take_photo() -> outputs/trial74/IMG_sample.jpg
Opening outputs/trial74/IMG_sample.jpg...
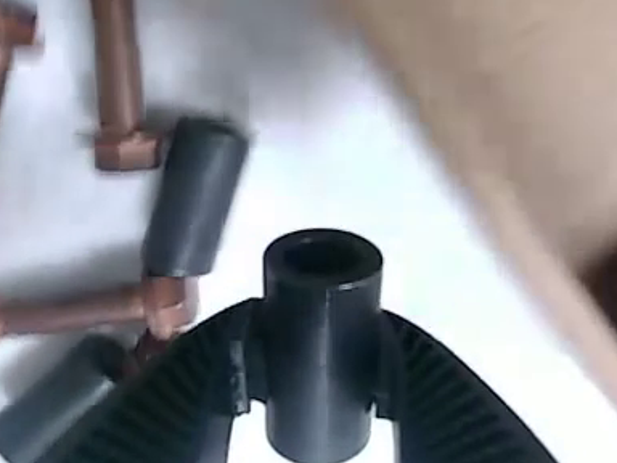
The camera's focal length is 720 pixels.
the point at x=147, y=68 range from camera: 16.5 cm.
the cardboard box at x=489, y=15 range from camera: 16.2 cm.
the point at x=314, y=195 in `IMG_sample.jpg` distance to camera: 17.6 cm.
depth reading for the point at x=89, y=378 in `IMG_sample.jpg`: 17.5 cm.
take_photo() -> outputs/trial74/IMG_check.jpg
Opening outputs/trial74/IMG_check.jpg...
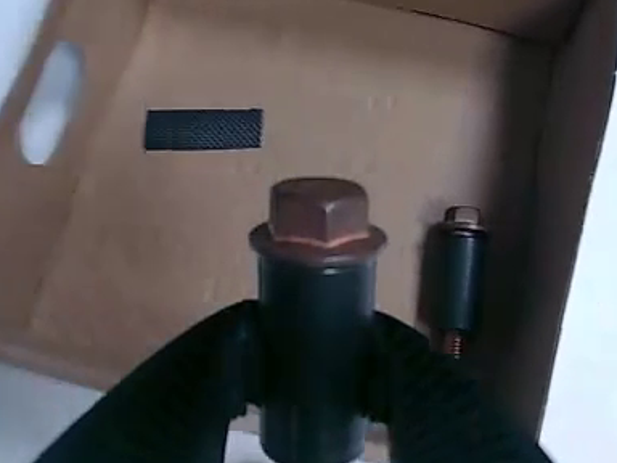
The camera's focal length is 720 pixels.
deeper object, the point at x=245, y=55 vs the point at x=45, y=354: The point at x=245, y=55.
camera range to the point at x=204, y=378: 11.4 cm.
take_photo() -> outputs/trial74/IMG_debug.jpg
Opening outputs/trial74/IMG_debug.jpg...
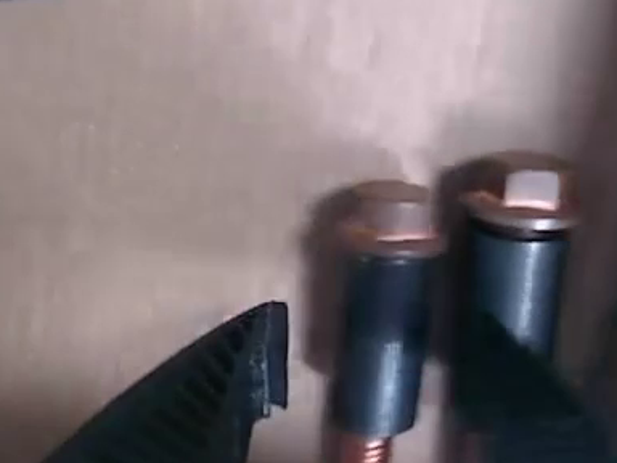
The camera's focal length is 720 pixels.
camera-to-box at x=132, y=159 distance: 13.6 cm.
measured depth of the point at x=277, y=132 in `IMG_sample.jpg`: 17.1 cm.
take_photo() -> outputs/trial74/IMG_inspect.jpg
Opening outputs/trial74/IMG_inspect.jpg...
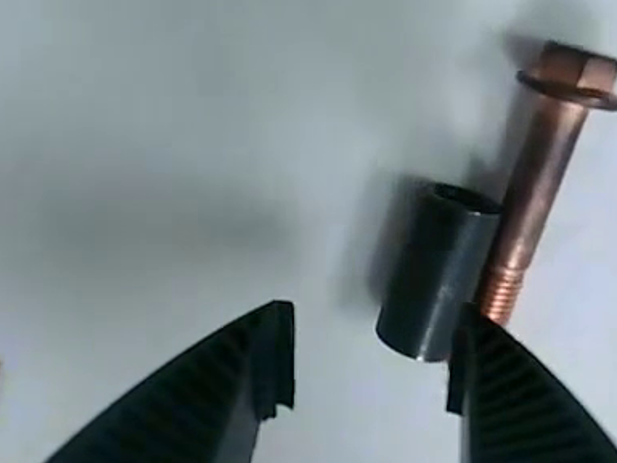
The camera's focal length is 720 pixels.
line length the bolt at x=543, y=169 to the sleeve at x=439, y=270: 2.9 cm.
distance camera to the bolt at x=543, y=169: 14.0 cm.
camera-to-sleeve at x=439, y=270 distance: 14.1 cm.
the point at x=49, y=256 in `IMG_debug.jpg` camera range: 14.2 cm.
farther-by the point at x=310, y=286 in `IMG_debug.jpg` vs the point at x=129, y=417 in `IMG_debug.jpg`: 3.7 cm.
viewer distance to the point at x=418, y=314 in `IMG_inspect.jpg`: 14.4 cm.
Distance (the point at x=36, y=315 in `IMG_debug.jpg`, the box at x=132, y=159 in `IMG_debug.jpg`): 3.8 cm.
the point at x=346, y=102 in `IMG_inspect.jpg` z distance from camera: 14.7 cm.
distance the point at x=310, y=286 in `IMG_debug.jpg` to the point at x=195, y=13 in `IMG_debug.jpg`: 5.4 cm.
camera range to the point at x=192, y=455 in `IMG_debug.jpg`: 9.6 cm.
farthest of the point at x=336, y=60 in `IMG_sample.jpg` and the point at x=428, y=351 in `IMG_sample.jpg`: The point at x=336, y=60 in `IMG_sample.jpg`.
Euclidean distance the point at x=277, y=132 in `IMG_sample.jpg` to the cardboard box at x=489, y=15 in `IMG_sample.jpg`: 5.5 cm.
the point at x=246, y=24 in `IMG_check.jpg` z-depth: 31.6 cm.
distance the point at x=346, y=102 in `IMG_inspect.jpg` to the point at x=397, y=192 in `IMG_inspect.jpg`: 2.2 cm.
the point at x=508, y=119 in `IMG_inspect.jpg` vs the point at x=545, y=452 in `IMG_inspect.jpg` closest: The point at x=545, y=452 in `IMG_inspect.jpg`.
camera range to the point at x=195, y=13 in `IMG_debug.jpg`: 12.7 cm.
